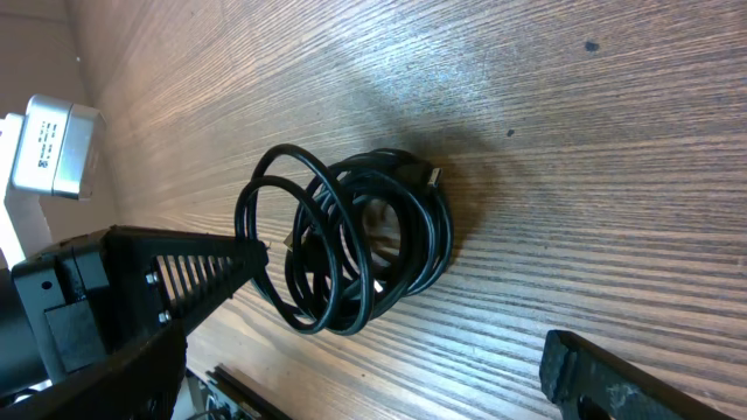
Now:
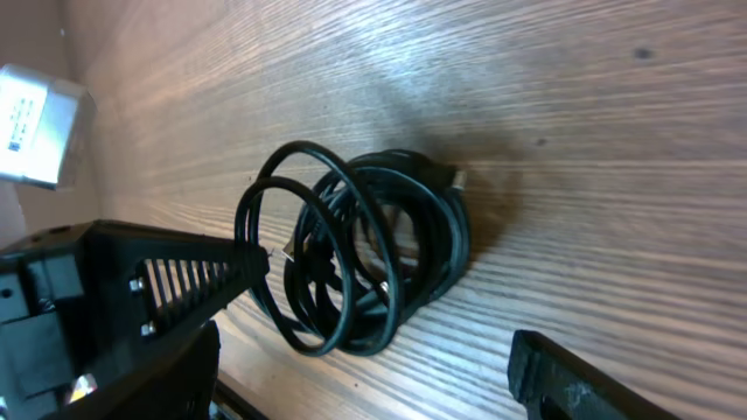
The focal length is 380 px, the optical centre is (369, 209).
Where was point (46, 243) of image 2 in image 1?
[73, 244]
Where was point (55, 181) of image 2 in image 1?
[77, 191]
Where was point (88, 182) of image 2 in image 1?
[107, 199]
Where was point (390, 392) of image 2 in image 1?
[394, 379]
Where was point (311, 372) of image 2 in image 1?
[321, 366]
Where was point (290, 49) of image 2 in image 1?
[283, 62]
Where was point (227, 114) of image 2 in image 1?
[230, 126]
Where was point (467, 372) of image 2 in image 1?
[462, 355]
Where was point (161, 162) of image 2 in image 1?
[174, 176]
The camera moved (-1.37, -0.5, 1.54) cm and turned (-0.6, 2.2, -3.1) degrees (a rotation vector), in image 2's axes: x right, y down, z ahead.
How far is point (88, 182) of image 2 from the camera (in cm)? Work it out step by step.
In image 1: (107, 199)
Lens distortion: small
Without the rotation = (107, 199) rotated by (0.6, -2.2, 3.1) degrees = (86, 180)
Disparity in x = 86 - 88 = -2 px, too small to triangulate
Depth ≈ 76.1 cm
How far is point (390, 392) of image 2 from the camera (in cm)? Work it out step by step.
In image 1: (394, 379)
Lens distortion: small
Without the rotation = (394, 379) rotated by (0.6, -2.2, 3.1) degrees = (370, 375)
Disparity in x = 370 - 390 = -20 px
Pixels from centre = 370 - 369 = 1 px
Depth = (focal length · move right - pixels from centre · move ahead) / disparity = (380 · (-1.37) - 1 · 1.54) / (-20) = (-520.6 - 1.54) / (-20) = -522.14 / (-20) = 26.1 cm
